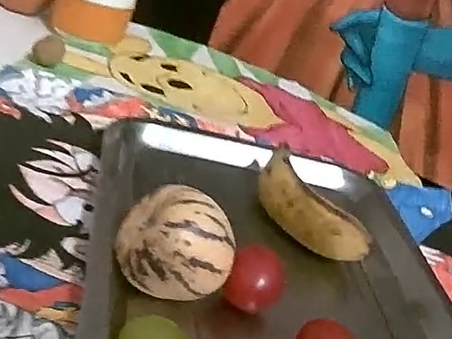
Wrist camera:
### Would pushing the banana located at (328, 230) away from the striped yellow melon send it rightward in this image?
Yes

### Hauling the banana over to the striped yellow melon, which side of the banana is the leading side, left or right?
Left

